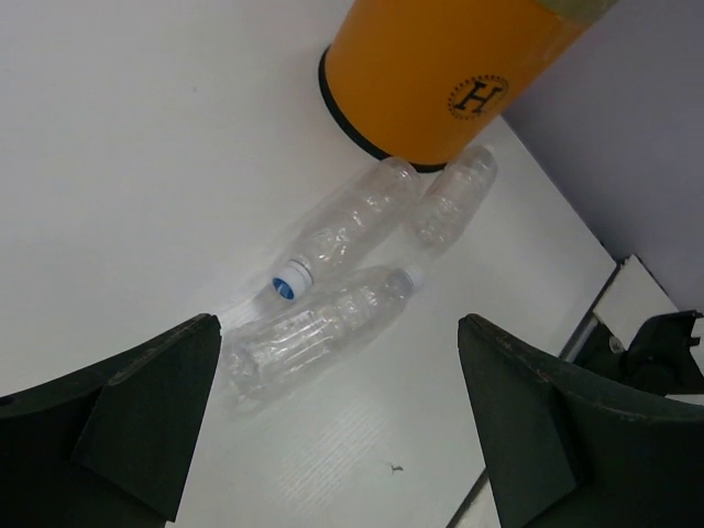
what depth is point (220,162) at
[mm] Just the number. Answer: 434
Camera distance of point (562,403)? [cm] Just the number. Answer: 7.3
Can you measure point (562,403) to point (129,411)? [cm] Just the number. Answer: 8.5
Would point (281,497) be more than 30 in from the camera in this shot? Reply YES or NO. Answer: NO.
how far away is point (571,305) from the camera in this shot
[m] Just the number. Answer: 0.610
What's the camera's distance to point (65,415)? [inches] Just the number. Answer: 2.8
